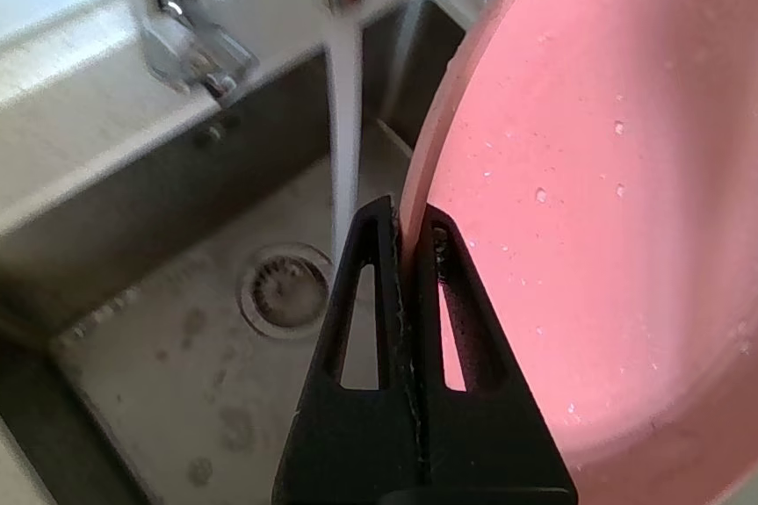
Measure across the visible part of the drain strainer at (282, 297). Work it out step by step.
True span ≈ 11.1 cm
Edges: (275, 337), (292, 243)
Apparent span = √((292 − 275)² + (337 − 243)²) = 96 px
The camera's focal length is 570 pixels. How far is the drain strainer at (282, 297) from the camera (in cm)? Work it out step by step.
Depth = focal length × true span / apparent span = 570 × 11.1 / 96 = 65.9 cm
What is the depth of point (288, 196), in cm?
69.5
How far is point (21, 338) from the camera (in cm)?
53.9
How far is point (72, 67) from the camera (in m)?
0.477
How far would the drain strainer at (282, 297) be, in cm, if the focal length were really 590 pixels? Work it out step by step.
Depth = focal length × true span / apparent span = 590 × 11.1 / 96 = 68.2 cm
